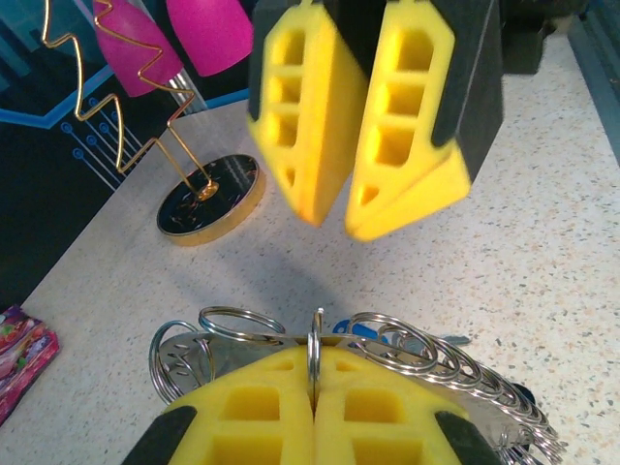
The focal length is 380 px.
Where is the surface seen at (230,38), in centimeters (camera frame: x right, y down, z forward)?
(-8.8, -21.2, 41.1)

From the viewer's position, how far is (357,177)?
4.11 inches

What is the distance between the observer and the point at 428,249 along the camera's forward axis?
32.2cm

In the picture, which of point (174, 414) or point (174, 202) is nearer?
point (174, 414)

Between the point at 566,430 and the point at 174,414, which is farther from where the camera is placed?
the point at 566,430

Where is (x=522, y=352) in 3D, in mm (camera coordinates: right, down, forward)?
(136, 77, 239)

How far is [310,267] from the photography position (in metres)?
0.362

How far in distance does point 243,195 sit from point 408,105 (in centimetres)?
37.2

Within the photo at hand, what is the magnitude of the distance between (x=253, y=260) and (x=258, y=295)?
50 millimetres

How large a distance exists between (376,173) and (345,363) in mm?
49

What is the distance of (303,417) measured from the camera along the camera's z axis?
6.3 centimetres

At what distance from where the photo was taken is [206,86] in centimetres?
81.6

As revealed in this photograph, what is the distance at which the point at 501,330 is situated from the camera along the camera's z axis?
0.253 meters

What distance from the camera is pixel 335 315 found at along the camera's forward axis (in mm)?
315

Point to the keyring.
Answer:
(210, 364)

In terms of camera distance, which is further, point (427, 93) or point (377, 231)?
point (377, 231)

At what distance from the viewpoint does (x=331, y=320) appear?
12.33 inches

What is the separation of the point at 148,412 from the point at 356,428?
12.73 inches
